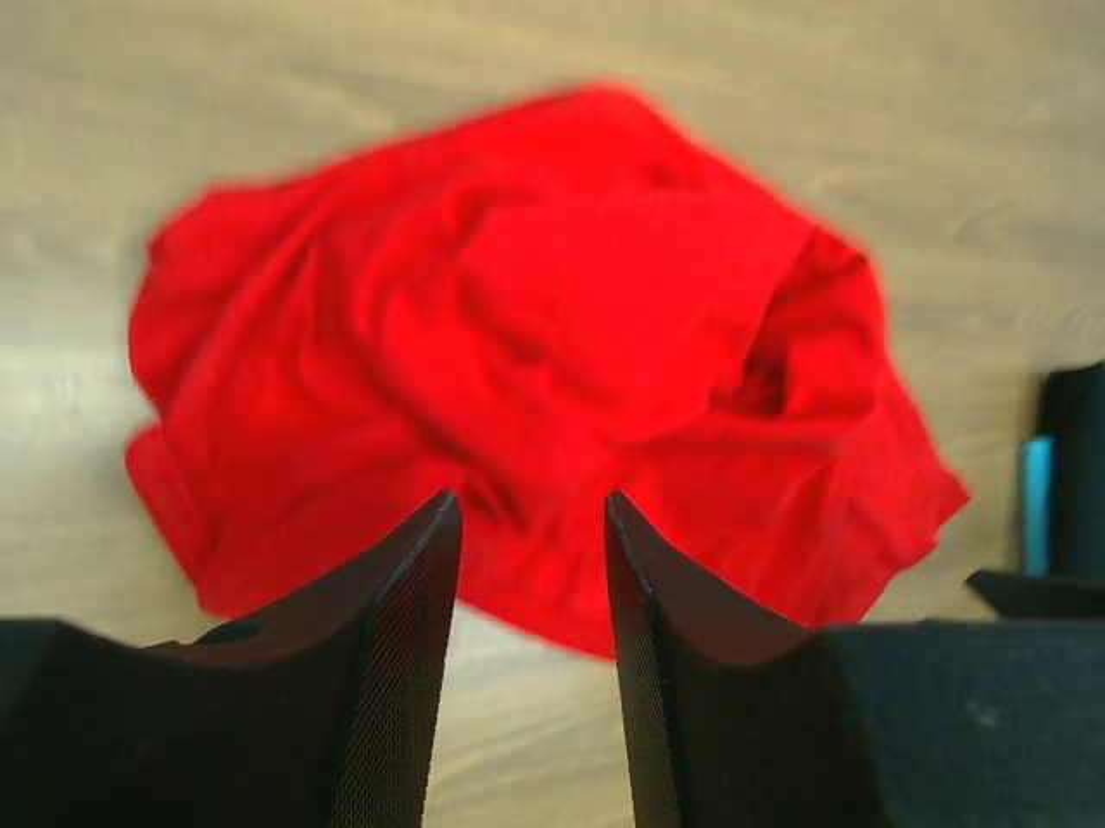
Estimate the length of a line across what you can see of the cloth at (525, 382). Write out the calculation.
Real size ≈ 29.5 cm
Opposite edges: (133, 442), (882, 329)
Size in the image = √((882 - 133)² + (442 - 329)²) = 757 px
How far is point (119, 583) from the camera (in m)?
0.228
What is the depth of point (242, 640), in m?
0.070
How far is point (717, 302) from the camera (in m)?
0.269
